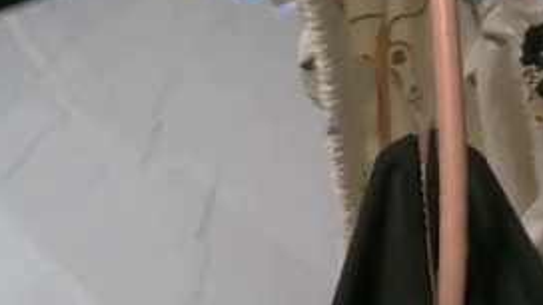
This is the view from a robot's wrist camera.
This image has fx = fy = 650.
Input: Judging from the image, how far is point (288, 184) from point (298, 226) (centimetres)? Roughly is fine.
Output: 14
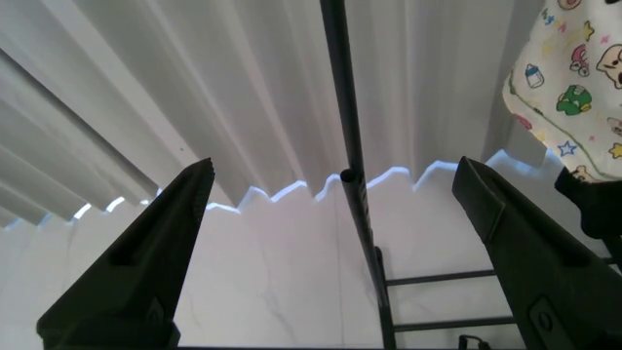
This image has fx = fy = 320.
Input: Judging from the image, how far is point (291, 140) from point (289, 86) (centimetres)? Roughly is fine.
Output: 21
